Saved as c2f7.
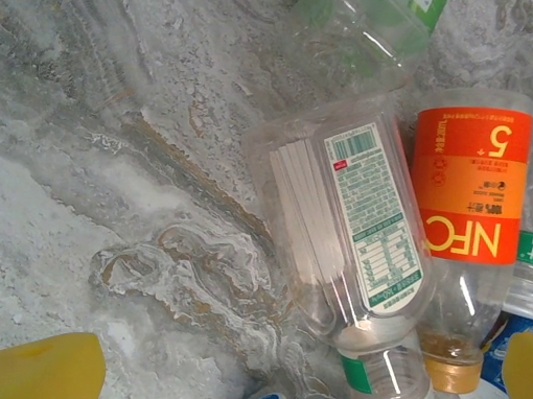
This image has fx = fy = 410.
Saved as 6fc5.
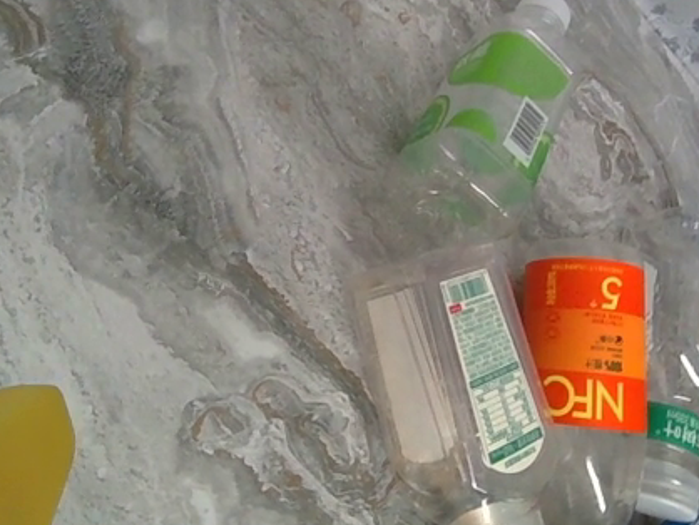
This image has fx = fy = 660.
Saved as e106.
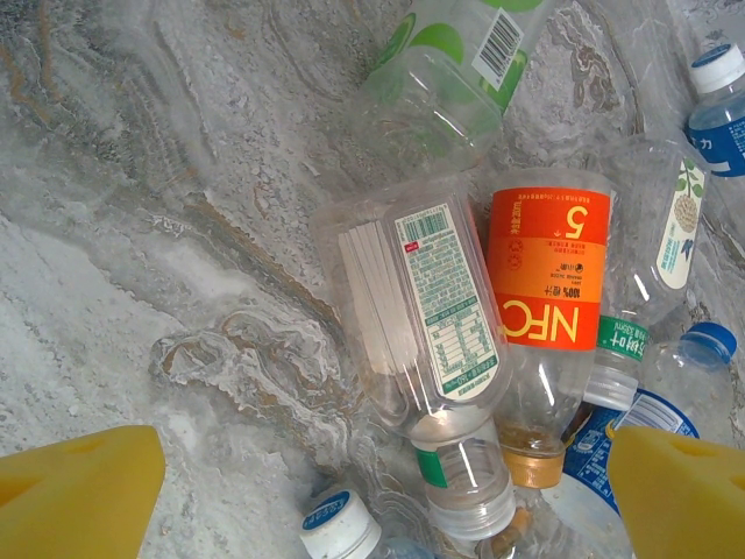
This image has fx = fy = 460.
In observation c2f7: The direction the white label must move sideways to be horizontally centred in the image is left.
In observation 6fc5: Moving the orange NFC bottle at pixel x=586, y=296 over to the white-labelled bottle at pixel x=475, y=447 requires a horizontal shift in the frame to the left.
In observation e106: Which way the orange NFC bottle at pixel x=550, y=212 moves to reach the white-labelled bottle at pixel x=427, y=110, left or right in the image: left.
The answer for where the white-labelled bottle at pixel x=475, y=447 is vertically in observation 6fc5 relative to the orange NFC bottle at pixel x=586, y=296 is down.
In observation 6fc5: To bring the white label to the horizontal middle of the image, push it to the left.
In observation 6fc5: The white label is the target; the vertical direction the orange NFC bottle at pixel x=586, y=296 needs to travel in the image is down.
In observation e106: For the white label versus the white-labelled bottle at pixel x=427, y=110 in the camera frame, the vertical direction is down.
